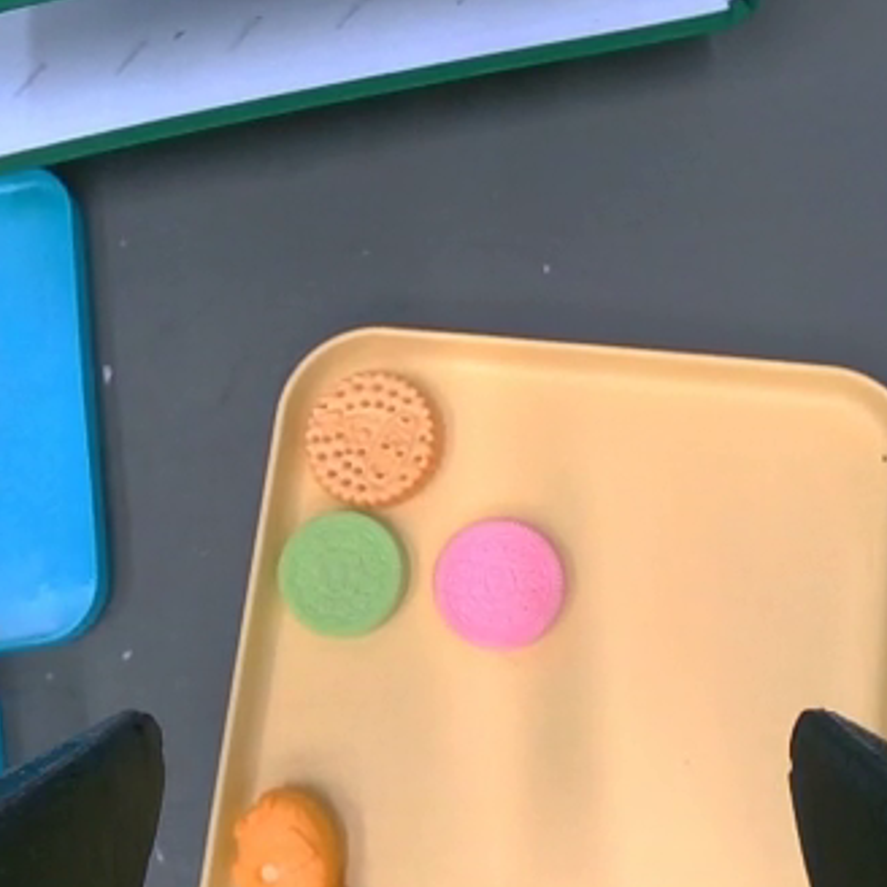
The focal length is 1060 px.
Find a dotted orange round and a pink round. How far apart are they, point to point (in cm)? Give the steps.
Dotted orange round: pixel (371, 425), depth: about 37.0 cm
Pink round: pixel (496, 569), depth: about 36.3 cm
Difference in the image plane: about 6.6 cm
Depth difference = 37.0 - 36.3 = 0.7 cm
Total distance = sqrt(difference in the image plane^2 + depth difference^2) = sqrt(6.6^2 + 0.7^2) = 6.6 cm
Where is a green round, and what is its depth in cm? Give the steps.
Pixel: (342, 566)
Edge pixels: (279, 574), (404, 574)
Size in the image = 404 - 279 = 125 px
Physical size: about 4.4 cm
Depth = focal length * physical size / size in the image = 1060 * 4.4 / 125 = 37.3 cm
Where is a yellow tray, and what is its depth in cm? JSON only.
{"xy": [574, 858], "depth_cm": 35.1}
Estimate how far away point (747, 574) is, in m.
0.356
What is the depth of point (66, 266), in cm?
40.0
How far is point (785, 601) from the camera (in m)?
0.354
